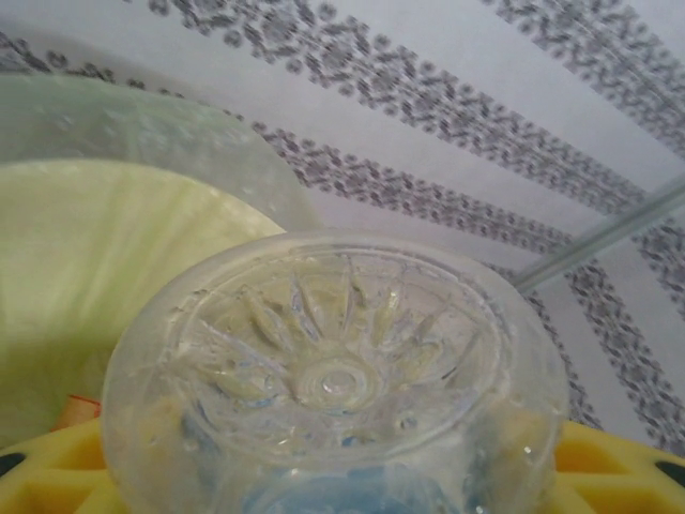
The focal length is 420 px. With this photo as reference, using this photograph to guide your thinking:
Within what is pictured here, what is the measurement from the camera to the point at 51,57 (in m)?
0.336

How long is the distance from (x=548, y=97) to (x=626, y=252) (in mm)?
425

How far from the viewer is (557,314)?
33.01 inches

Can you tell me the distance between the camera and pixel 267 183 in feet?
0.918

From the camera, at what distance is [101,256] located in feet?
0.972

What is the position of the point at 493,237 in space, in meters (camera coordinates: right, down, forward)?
(0.279, -0.041, 0.738)

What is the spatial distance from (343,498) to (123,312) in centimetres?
35.3

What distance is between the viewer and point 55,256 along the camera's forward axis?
274 millimetres

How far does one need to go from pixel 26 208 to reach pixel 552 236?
79.0 centimetres

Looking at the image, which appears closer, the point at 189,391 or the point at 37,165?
the point at 189,391

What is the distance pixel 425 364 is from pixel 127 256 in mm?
276

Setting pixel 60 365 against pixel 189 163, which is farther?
pixel 60 365

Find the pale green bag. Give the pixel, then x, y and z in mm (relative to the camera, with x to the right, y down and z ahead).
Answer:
(97, 269), at (-174, 6, 306)

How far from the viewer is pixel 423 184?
57.4 cm

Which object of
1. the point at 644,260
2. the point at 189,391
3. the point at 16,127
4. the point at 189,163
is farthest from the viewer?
the point at 644,260

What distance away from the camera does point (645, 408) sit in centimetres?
69.3

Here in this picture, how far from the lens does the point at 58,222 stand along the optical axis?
0.826ft

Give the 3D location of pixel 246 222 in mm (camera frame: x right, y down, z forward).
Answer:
(-59, -26, 283)
